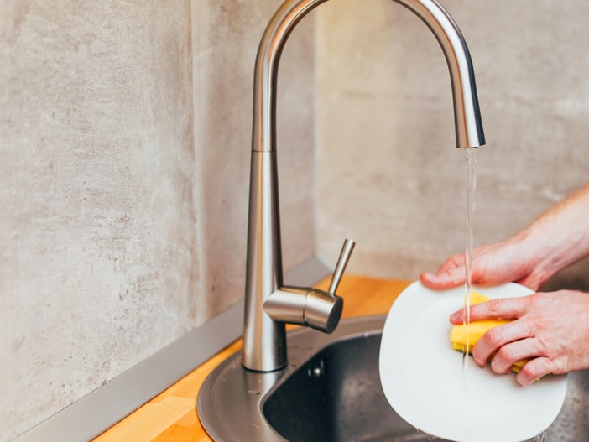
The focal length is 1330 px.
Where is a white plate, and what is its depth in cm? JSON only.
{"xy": [446, 382], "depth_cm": 142.7}
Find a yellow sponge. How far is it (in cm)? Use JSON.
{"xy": [476, 330], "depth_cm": 140.5}
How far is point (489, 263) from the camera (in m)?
1.50
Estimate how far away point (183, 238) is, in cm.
141.5
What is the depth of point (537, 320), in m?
1.37
